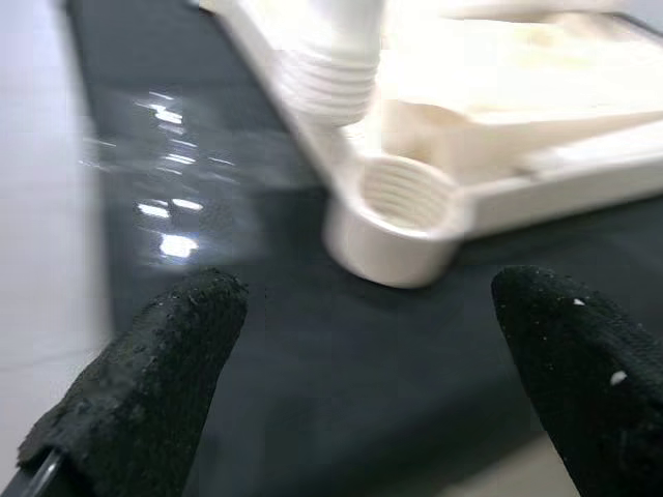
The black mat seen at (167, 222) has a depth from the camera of 199 mm.
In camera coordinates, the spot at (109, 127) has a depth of 237 mm.
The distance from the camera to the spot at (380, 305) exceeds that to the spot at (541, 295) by 104 mm.
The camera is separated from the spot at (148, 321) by 70 mm.
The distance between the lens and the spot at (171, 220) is 201 mm.
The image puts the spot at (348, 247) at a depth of 198 mm.
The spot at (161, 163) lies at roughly 223 mm from the camera.
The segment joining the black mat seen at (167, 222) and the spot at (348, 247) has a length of 87 mm.
